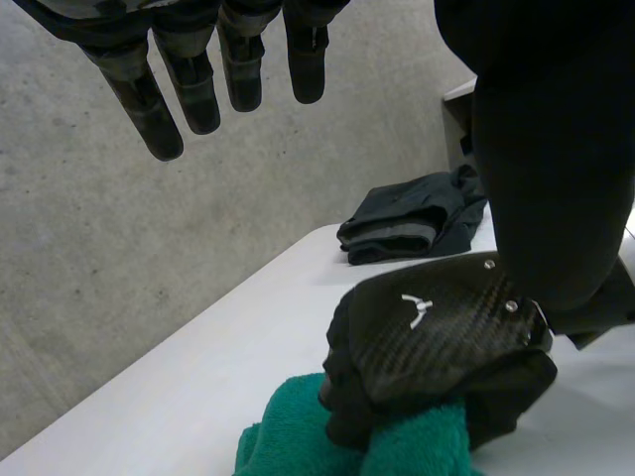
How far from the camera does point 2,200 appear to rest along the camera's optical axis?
0.553m

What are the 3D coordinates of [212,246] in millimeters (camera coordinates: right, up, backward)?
(-216, -11, -797)

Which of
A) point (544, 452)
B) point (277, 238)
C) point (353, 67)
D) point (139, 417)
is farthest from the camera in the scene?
point (353, 67)

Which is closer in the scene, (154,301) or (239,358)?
(239,358)

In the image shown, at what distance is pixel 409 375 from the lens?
0.619 feet

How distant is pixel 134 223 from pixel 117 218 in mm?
29

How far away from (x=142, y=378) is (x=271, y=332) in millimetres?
218

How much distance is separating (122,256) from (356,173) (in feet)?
2.349

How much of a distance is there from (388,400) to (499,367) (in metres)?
0.057

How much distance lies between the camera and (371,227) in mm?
644

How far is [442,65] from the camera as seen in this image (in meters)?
1.670

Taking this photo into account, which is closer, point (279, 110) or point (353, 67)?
point (279, 110)

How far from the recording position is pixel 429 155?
4.997 feet

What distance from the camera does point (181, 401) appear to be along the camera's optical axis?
1.594 feet

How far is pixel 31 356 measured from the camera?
564 mm

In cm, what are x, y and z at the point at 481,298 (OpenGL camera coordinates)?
(8.8, -3.1, -21.0)

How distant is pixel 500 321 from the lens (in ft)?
0.652

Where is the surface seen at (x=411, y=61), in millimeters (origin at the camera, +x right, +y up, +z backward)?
(351, 680, -1468)

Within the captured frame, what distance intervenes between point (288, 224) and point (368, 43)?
2.354ft

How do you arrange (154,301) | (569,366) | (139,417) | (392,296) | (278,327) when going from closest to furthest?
1. (392,296)
2. (569,366)
3. (139,417)
4. (278,327)
5. (154,301)

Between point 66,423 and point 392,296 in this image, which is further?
point 66,423

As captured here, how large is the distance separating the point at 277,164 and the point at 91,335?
537 millimetres

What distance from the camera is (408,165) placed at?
55.11 inches
